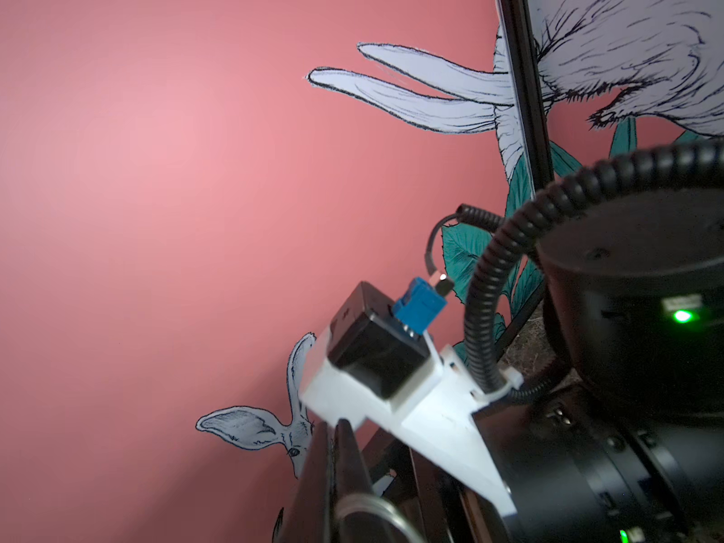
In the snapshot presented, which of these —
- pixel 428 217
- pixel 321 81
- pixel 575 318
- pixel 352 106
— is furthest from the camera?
pixel 428 217

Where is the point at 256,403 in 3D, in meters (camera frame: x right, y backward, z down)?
(-0.131, -0.366, 0.151)

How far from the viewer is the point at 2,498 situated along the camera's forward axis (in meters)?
0.231

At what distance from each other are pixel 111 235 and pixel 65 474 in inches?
8.20

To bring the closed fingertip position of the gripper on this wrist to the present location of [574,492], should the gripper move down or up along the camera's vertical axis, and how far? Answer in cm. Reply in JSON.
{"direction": "down", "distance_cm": 3.1}

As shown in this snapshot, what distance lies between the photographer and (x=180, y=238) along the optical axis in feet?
0.981

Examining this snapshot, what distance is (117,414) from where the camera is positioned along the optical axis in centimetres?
27.7

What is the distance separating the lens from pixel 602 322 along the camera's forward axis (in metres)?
0.104

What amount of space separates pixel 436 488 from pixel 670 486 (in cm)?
7.8

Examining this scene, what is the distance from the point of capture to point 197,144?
30.2cm

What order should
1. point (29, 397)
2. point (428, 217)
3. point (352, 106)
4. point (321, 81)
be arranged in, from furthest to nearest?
point (428, 217), point (352, 106), point (321, 81), point (29, 397)

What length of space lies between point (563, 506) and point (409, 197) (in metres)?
0.419

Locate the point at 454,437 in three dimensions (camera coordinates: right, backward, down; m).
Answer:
(0.039, -0.138, 0.067)

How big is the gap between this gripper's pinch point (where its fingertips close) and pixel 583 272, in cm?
9.0

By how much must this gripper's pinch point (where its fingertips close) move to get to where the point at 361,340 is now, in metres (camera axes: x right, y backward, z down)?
(0.009, -0.014, -0.025)

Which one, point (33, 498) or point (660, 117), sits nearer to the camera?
point (33, 498)

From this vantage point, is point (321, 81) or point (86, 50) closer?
point (86, 50)

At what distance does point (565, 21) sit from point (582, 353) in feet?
2.154

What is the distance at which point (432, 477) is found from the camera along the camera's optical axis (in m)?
0.138

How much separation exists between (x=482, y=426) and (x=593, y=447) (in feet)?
0.130

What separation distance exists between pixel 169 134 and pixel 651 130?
0.726m

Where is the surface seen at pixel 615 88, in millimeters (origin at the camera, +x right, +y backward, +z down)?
(423, -550, -289)

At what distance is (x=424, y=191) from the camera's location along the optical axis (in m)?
0.515

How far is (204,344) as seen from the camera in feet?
1.059

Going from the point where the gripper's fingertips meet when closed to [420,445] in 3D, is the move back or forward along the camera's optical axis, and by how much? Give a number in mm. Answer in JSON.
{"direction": "forward", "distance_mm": 34}

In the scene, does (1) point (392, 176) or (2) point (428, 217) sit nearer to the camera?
(1) point (392, 176)

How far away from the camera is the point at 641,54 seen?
1.664 ft
